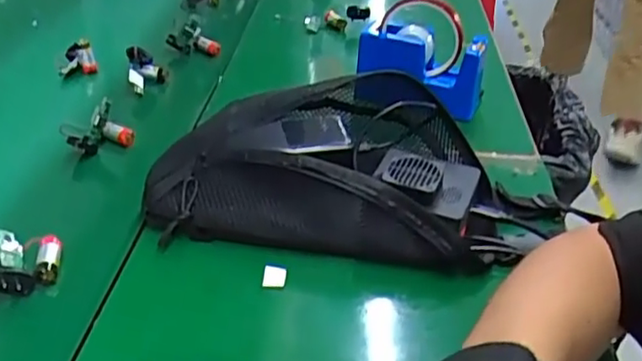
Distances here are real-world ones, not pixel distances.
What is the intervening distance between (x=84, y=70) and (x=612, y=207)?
1.68 meters

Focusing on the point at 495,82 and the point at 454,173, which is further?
the point at 495,82

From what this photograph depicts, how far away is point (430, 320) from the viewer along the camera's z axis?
425 millimetres

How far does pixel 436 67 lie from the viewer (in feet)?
2.22

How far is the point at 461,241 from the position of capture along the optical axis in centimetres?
45.3

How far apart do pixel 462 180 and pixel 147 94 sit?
1.345ft

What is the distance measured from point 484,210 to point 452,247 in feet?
0.18

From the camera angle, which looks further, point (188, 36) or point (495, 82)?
point (188, 36)

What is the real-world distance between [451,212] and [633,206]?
5.755ft

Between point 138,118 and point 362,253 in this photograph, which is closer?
point 362,253

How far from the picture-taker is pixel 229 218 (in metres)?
0.48

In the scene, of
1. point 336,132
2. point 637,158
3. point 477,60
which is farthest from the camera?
point 637,158

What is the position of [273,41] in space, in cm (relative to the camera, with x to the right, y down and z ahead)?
(-6.6, -19.1, 86.5)

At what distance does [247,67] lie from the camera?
864mm

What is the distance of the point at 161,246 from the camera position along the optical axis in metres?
0.48

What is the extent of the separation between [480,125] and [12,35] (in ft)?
1.95

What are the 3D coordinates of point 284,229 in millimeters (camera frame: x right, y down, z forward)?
(-28, 37, 474)

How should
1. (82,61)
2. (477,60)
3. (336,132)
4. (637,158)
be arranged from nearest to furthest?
(336,132) → (477,60) → (82,61) → (637,158)

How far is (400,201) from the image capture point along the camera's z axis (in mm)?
451

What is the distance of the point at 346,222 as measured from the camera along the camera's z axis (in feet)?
1.51

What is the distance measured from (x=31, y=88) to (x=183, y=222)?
325 millimetres

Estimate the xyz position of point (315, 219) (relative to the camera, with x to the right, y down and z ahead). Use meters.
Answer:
(-0.004, 0.029, 0.465)

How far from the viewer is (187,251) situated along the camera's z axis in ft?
1.58
